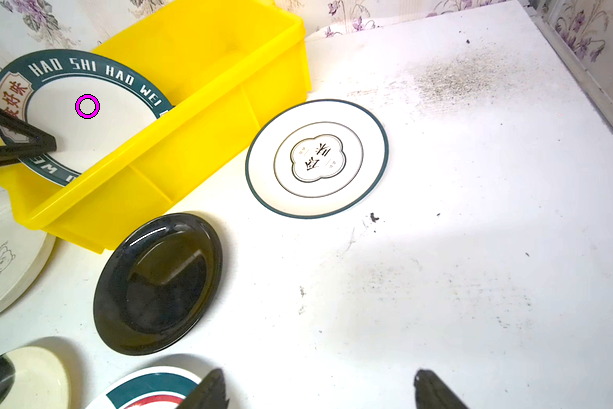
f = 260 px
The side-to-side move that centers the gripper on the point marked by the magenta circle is 0.27 metres to the left.
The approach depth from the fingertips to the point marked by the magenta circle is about 0.28 metres.
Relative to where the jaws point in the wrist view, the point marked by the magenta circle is 0.07 metres up.
